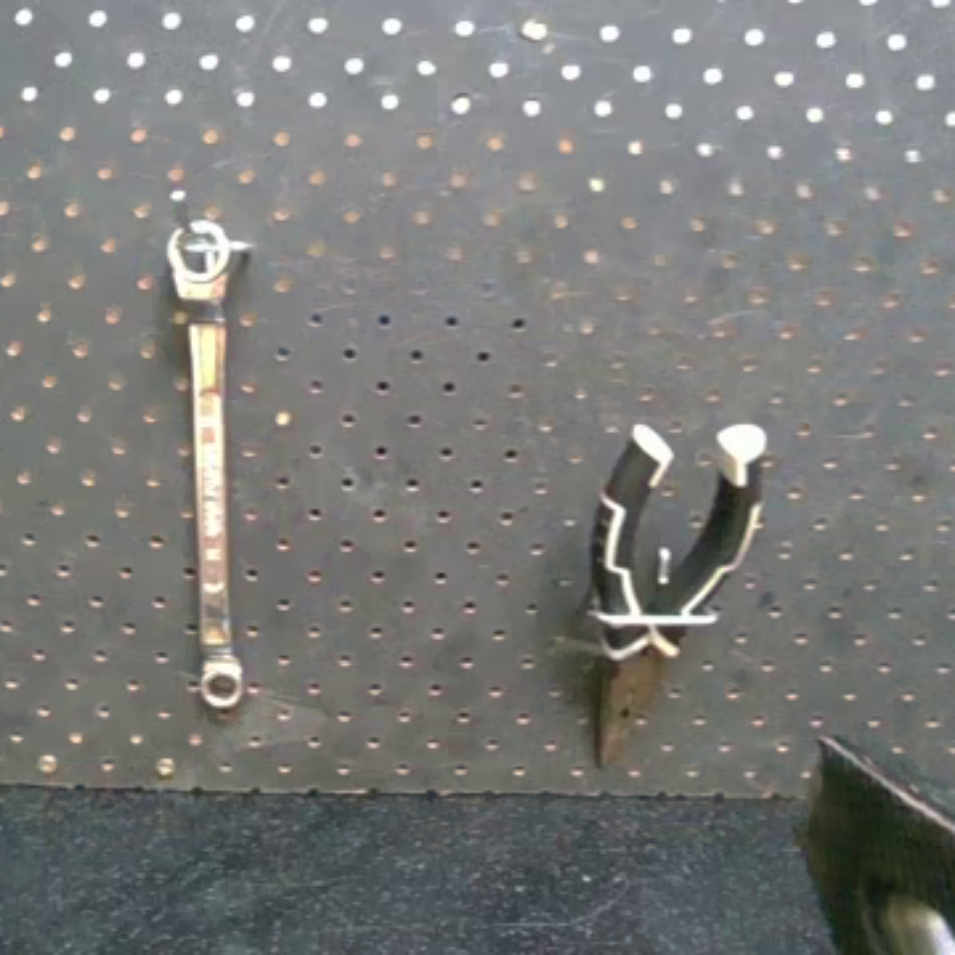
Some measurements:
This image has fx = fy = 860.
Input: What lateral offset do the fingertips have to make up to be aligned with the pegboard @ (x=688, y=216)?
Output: Maybe 103 millimetres right.
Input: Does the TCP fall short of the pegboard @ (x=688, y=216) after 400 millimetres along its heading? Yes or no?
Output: no
